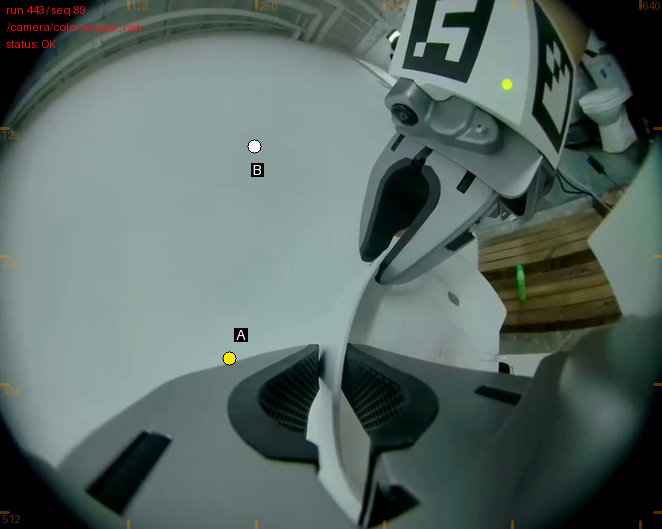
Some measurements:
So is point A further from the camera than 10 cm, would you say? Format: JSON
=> {"estimate": true}
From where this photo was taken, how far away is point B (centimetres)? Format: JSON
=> {"estimate_cm": 26.0}
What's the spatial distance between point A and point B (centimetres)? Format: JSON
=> {"estimate_cm": 39.0}
